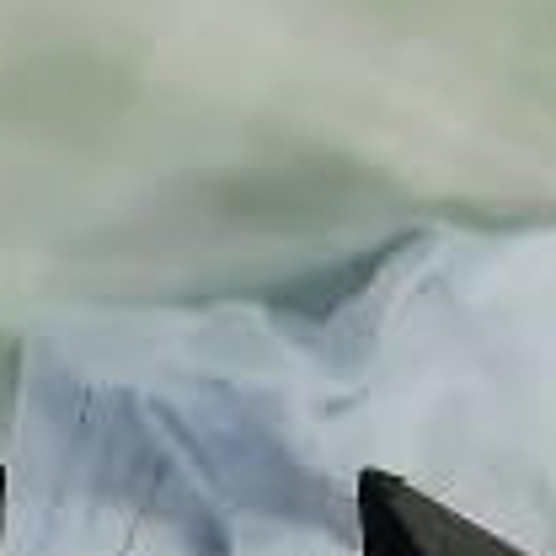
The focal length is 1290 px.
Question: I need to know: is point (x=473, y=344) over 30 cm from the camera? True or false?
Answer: True.

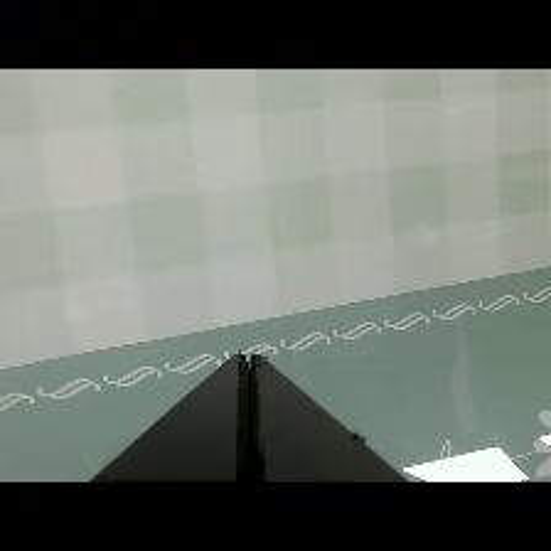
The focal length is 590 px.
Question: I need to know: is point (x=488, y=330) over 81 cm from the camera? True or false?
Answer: False.

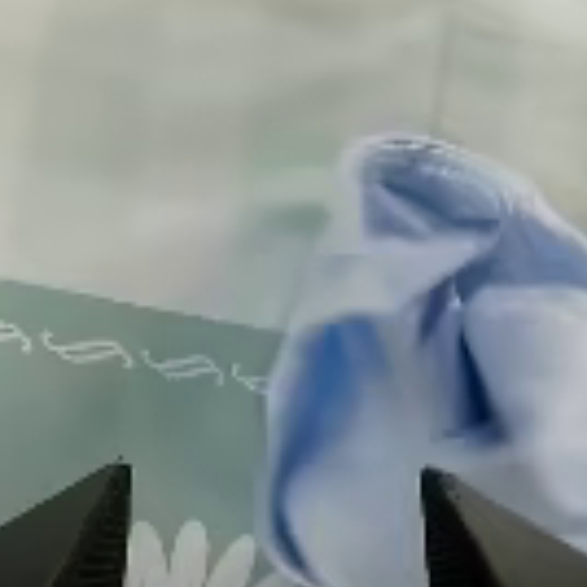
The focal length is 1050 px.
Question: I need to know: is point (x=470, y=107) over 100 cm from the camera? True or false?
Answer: False.

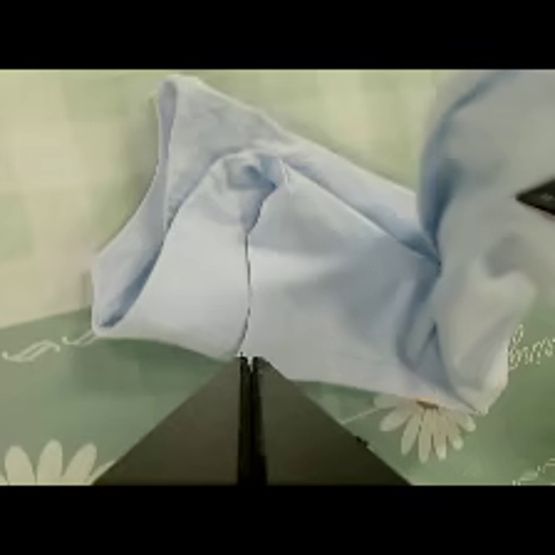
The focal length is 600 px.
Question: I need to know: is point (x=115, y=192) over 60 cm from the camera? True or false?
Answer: False.

